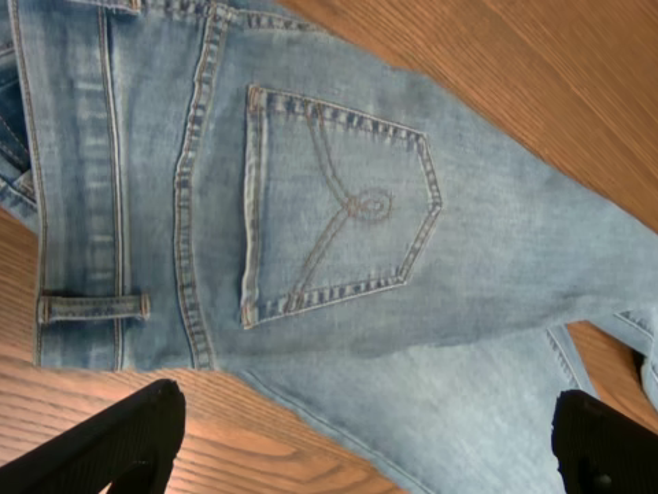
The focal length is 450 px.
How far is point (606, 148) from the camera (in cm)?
42.0
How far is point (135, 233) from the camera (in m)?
0.268
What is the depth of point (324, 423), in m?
0.338
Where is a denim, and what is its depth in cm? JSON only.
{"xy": [310, 238], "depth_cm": 31.4}
